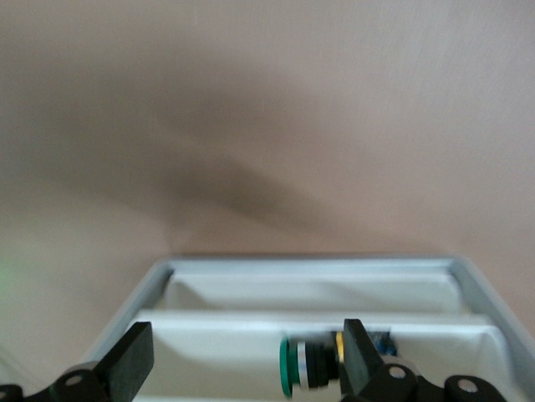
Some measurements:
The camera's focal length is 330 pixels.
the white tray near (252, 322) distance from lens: 9 in
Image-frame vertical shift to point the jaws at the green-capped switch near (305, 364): down
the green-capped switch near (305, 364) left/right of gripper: right
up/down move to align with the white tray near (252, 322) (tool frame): down 1 in
